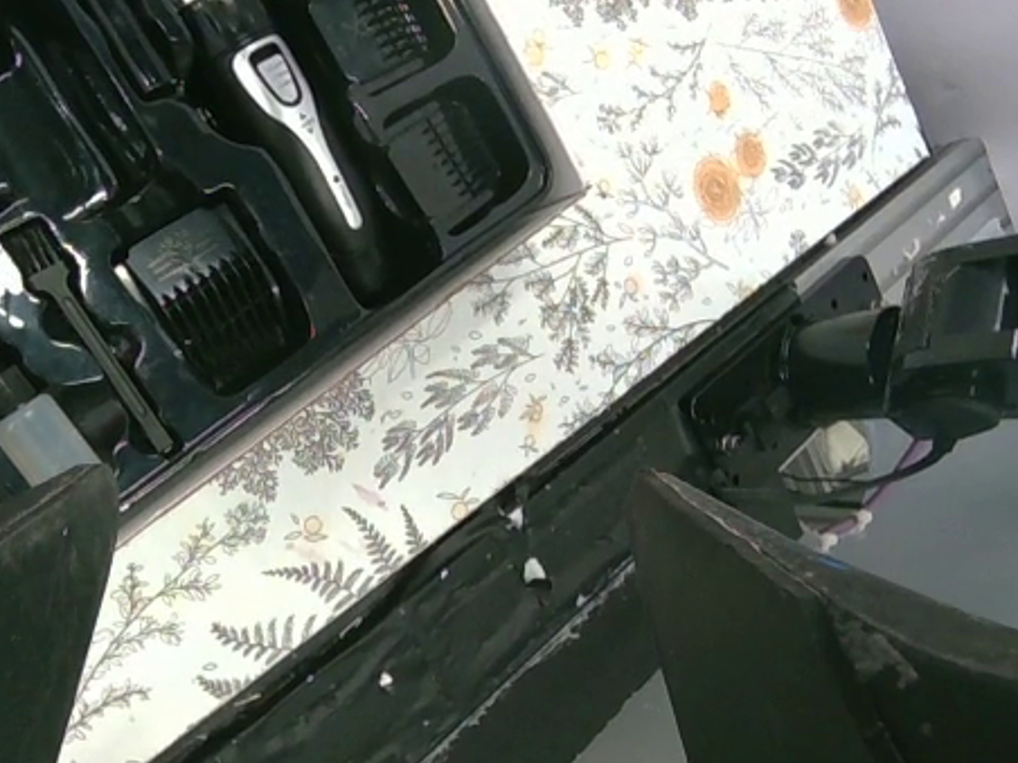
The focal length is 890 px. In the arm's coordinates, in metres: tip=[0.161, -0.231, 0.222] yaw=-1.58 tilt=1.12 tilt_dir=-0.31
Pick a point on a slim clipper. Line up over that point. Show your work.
Slim clipper: pixel (255, 86)
Spot straight below the gripper: (129, 501)
Offset right in the picture: about 0.038 m
Offset up in the picture: about 0.147 m
Picture right, in the arm's axes = (cos(yaw), sin(yaw)) = (cos(-1.58), sin(-1.58)) = (-0.009, -1.000)
Picture up, in the arm's axes = (-sin(yaw), cos(yaw)) = (1.000, -0.009)
Move = offset right * picture right + offset up * picture up = 0.038 * (-0.009, -1.000) + 0.147 * (1.000, -0.009) = (0.147, -0.039) m
New position = tip + move = (0.161, -0.231) + (0.147, -0.039) = (0.308, -0.270) m
Distance to move = sqrt(0.147^2 + (-0.039)^2) = 0.152 m
Lined up before moving (within 0.02 m)? 0.152 >= 0.02, so no
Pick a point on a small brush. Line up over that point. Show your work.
Small brush: pixel (46, 271)
Spot straight below the gripper: (129, 501)
Offset right in the picture: about -0.029 m
Offset up in the picture: about 0.070 m
Picture right, in the arm's axes = (cos(yaw), sin(yaw)) = (cos(-1.58), sin(-1.58)) = (-0.009, -1.000)
Picture up, in the arm's axes = (-sin(yaw), cos(yaw)) = (1.000, -0.009)
Move = offset right * picture right + offset up * picture up = -0.029 * (-0.009, -1.000) + 0.070 * (1.000, -0.009) = (0.070, 0.028) m
New position = tip + move = (0.161, -0.231) + (0.070, 0.028) = (0.231, -0.203) m
Distance to move = sqrt(0.070^2 + 0.028^2) = 0.075 m
Lined up before moving (within 0.02 m)? 0.075 >= 0.02, so no
